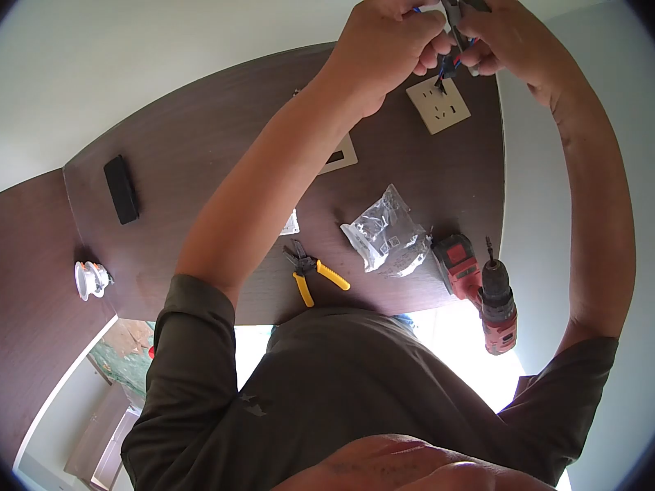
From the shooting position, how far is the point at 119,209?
0.447m

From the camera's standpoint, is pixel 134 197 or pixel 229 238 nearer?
pixel 229 238

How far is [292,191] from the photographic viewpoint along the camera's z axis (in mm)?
204

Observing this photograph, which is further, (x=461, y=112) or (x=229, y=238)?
(x=461, y=112)

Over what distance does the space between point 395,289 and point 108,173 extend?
28.71 inches

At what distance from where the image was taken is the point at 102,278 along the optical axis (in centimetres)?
53.2

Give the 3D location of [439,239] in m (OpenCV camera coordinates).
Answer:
(0.226, -0.011, 0.475)

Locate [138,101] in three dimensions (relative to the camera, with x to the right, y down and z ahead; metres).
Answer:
(-0.438, -0.332, 0.383)

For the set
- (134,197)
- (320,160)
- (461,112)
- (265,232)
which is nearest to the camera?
(320,160)

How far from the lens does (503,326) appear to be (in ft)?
0.856

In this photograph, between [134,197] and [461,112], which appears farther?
[134,197]

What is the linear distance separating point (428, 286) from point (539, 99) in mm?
450

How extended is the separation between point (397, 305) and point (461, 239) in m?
0.203

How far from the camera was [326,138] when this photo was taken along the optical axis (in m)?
0.177

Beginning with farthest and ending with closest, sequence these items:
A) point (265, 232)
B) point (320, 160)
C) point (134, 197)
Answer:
point (134, 197)
point (265, 232)
point (320, 160)

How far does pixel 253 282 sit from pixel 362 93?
484mm

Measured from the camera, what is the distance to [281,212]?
21.6 centimetres

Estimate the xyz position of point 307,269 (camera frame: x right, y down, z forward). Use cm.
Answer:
(-4.1, 5.0, 51.1)

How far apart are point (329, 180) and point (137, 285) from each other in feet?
2.058

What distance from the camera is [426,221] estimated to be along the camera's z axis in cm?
45.9

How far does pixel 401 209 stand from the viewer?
422 mm

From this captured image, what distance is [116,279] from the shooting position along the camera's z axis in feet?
1.914

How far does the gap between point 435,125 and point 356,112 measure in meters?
0.253
